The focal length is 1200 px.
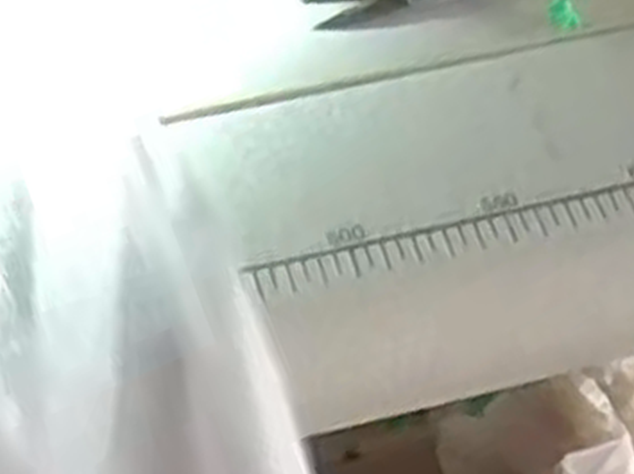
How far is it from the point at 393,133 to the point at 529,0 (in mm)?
76

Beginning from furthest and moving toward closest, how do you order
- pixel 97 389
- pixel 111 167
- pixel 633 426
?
1. pixel 633 426
2. pixel 111 167
3. pixel 97 389

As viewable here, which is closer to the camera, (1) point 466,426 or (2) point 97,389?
(2) point 97,389

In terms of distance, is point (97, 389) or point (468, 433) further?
point (468, 433)

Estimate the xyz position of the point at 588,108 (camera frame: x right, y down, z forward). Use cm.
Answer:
(9.0, -4.3, 40.1)

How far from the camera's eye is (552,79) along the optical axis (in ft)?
1.337

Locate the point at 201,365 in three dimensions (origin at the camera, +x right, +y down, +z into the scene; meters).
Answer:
(-0.033, 0.037, 0.347)

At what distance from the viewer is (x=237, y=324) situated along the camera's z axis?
0.352 metres

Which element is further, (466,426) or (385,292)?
(466,426)

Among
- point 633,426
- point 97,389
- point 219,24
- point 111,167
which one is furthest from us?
point 633,426

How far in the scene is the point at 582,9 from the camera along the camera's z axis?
1.369 ft

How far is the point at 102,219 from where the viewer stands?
0.369 m

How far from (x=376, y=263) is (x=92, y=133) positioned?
4.04 inches

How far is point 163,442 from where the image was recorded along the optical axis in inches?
13.45

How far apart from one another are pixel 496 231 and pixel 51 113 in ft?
0.496

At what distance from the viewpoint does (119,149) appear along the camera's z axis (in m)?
0.385

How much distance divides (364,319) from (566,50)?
0.125m

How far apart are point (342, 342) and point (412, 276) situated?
3.0 centimetres

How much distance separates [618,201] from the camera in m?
0.381

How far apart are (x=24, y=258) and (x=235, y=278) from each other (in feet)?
0.209

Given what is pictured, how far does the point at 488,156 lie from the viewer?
39.0 cm

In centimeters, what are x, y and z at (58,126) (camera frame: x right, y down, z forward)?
(-8.5, -3.6, 39.4)

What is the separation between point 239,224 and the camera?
0.373 meters
